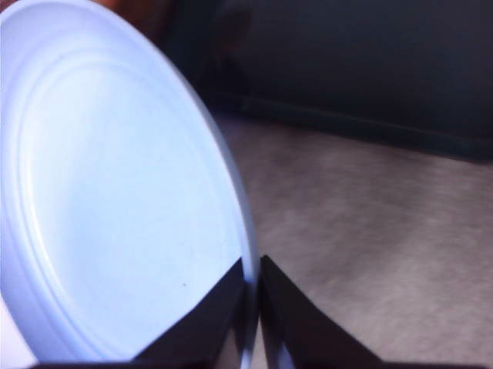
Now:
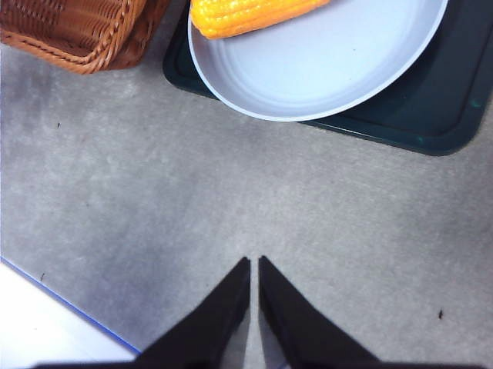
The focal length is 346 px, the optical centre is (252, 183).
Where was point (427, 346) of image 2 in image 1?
out of view
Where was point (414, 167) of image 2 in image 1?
[455, 181]
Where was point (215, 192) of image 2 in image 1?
hidden
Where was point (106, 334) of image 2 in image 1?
out of view
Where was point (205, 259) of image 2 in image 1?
hidden
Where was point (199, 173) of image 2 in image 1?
hidden
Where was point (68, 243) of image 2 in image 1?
hidden
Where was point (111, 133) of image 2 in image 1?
hidden
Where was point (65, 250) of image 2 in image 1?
hidden
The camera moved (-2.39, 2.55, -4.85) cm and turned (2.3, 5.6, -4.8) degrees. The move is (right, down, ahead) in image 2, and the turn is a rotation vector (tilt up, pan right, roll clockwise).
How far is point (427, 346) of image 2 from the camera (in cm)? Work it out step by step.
Same point in image 1: out of view, so can't triangulate
Depth ≈ 21.9 cm
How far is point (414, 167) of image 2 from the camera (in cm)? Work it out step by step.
Same point in image 1: (455, 181)
Lens distortion: small
Without the rotation = (455, 181) rotated by (-2.3, -5.6, 4.8) degrees = (411, 209)
Parallax in y = 209 − 167 = 42 px
Pixels from centre = 209 − 183 = 26 px
Depth = (focal length × move down − pixels from centre × move ahead) ÷ parallax = (346 × 2.55 − 26 × (-4.85)) ÷ 42 = (882.3 − (-126.1)) ÷ 42 = 1008.4 ÷ 42 = 24.0 cm
